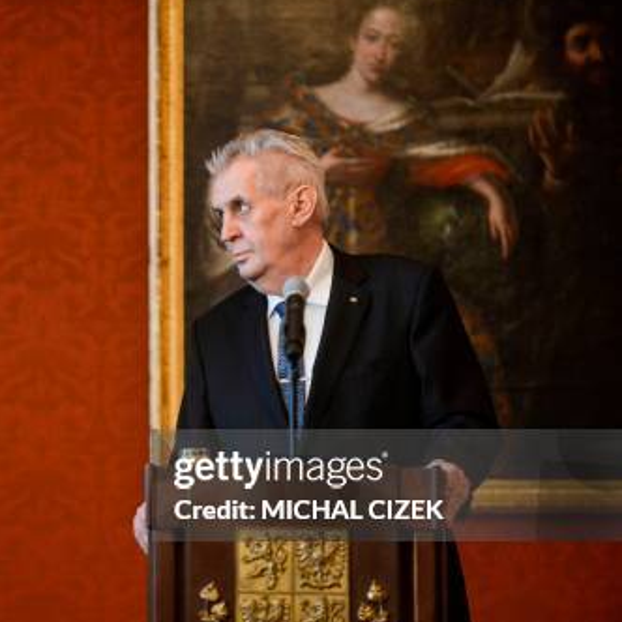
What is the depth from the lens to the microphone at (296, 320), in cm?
718.4
